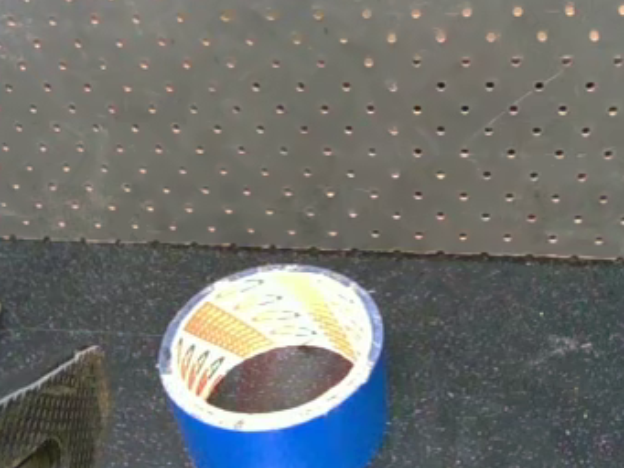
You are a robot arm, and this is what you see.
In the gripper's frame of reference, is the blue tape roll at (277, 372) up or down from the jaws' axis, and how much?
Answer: 15.4 centimetres down
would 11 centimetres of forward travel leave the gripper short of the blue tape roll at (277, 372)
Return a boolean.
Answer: true
